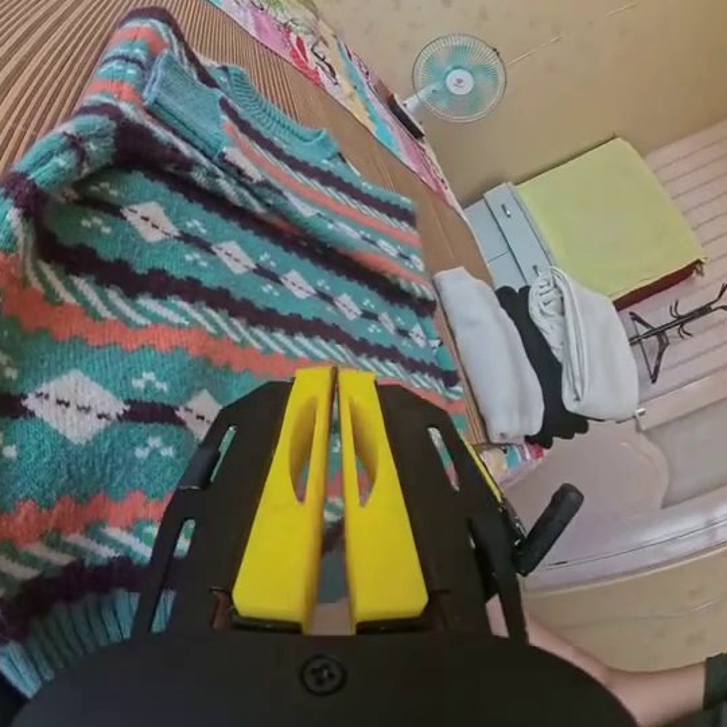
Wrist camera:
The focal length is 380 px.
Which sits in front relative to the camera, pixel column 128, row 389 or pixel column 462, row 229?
Pixel column 128, row 389

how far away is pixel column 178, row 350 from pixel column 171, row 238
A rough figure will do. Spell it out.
Eleven centimetres

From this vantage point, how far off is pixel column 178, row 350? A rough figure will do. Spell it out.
Twenty-four centimetres

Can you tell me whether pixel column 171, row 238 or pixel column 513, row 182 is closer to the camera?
Pixel column 171, row 238

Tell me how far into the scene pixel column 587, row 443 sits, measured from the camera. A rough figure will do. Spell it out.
Two hundred seventy centimetres

